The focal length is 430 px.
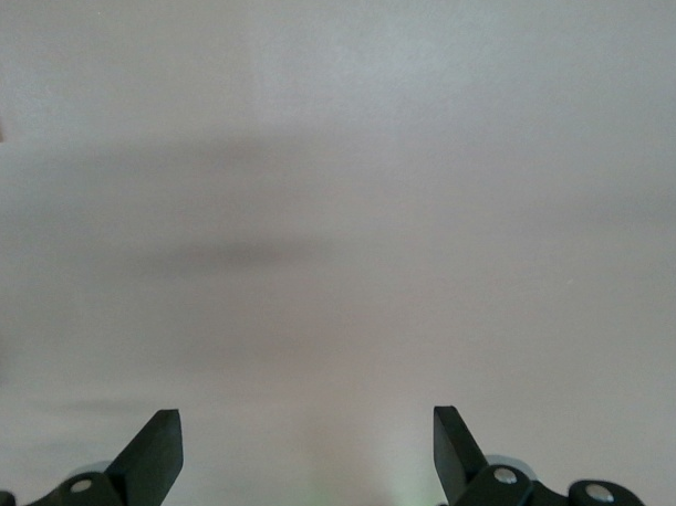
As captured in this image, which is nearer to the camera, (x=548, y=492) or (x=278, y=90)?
(x=548, y=492)

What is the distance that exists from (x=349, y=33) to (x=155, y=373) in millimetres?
475

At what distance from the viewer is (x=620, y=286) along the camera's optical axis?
0.55 metres

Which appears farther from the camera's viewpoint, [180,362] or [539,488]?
[180,362]

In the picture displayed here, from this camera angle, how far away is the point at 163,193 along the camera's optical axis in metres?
0.48

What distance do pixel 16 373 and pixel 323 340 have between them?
40.5 cm

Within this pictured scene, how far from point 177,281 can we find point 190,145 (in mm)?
164

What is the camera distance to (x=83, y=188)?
476mm

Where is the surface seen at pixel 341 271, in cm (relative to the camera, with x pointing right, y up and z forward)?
(0.4, -2.2, 52.3)

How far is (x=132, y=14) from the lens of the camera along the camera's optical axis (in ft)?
1.39

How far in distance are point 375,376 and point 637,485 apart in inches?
18.71

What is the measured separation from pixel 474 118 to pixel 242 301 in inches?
13.52

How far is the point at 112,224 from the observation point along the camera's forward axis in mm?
492

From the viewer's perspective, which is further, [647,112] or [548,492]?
[647,112]

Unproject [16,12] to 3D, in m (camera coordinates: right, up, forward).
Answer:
(-0.314, 0.235, 0.418)

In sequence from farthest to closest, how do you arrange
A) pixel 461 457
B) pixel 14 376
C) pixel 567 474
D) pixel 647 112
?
pixel 567 474
pixel 14 376
pixel 647 112
pixel 461 457

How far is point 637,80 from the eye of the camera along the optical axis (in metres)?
0.46

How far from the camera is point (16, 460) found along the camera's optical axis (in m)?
0.60

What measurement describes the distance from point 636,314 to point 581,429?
0.631ft

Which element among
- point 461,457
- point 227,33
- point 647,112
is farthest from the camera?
point 647,112

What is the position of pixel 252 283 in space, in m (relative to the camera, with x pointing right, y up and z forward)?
(-0.104, -0.037, 0.523)

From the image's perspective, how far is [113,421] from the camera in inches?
22.92

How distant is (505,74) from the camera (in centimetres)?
45.6
